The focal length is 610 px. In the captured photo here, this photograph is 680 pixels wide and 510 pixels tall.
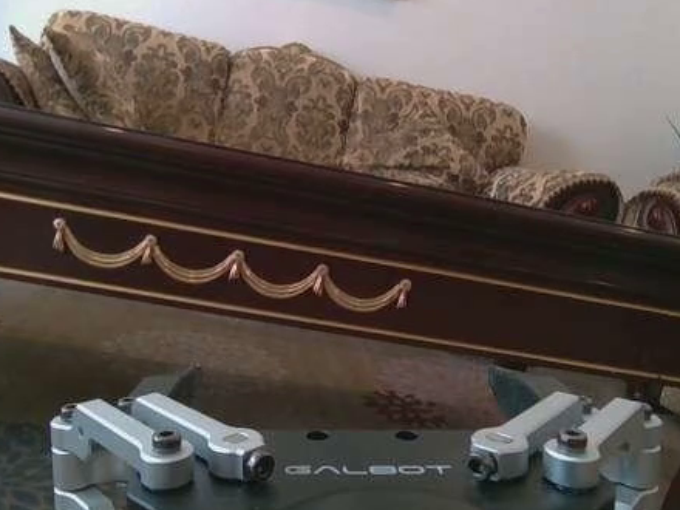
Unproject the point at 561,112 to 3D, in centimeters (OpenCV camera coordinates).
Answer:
(106.1, -68.7, 291.2)

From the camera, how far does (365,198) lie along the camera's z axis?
2.422 feet

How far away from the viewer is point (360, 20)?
2.74 metres

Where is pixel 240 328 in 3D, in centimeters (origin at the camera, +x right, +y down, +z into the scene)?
(-29.7, 21.7, 179.8)

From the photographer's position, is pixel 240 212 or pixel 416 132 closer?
pixel 240 212

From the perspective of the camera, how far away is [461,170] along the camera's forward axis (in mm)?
2374

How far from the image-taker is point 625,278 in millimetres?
813

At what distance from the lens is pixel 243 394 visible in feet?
4.29

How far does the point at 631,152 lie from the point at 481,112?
940mm

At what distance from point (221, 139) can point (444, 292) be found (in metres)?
1.76

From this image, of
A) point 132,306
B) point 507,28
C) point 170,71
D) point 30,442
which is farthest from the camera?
point 507,28

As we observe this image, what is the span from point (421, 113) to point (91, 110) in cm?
126.0

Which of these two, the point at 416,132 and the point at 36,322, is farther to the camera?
the point at 416,132

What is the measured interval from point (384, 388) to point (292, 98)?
54.42 inches

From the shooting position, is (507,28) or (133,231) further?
(507,28)

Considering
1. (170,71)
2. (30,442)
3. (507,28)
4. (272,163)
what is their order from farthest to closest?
(507,28) > (170,71) > (30,442) > (272,163)

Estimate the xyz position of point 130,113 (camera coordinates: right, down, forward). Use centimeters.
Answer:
(-72.7, -49.2, 205.7)

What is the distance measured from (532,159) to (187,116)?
1.63m

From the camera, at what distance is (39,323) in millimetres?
1477

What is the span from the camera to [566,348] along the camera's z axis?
0.83 metres

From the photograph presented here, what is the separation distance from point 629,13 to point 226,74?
6.386 ft

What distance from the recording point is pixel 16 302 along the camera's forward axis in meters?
1.60

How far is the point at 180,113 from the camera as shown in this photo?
235.7 cm
